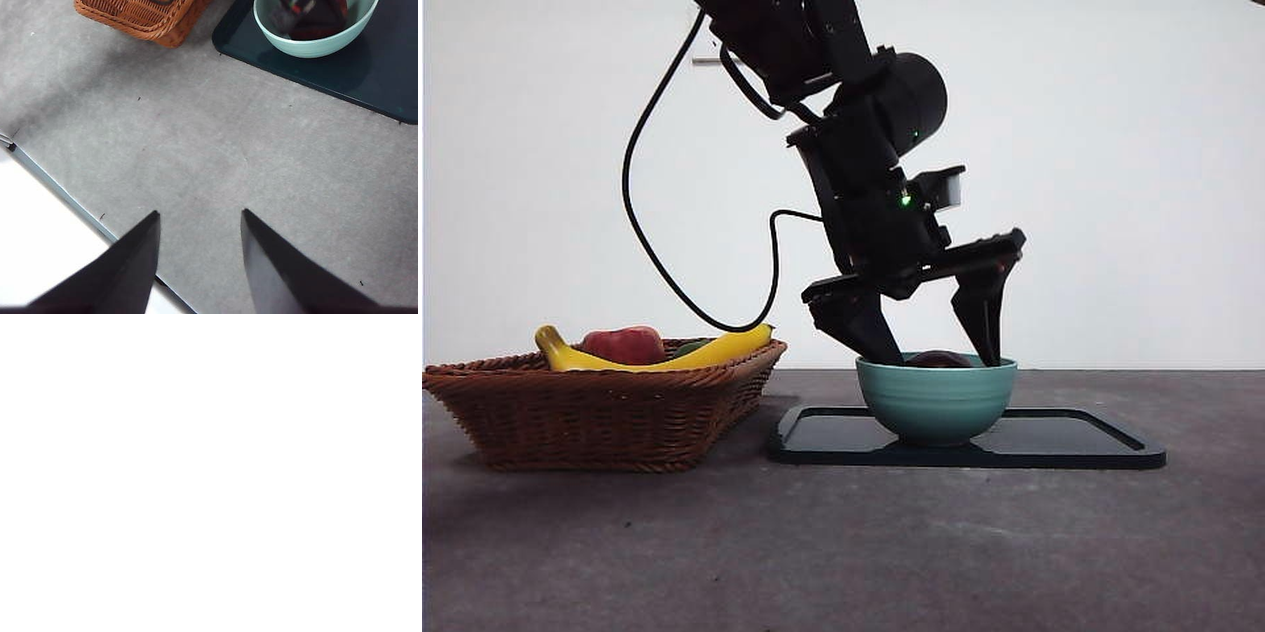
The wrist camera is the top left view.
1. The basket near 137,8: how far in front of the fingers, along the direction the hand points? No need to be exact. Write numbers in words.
Seventeen inches
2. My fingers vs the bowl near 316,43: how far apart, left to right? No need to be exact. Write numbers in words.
Right: four inches
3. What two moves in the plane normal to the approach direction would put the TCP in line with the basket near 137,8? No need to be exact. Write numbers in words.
Left: four inches and up: four inches
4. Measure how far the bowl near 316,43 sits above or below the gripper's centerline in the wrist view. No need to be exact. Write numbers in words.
Up: two inches
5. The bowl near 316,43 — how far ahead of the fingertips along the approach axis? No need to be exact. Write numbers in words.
Eight inches
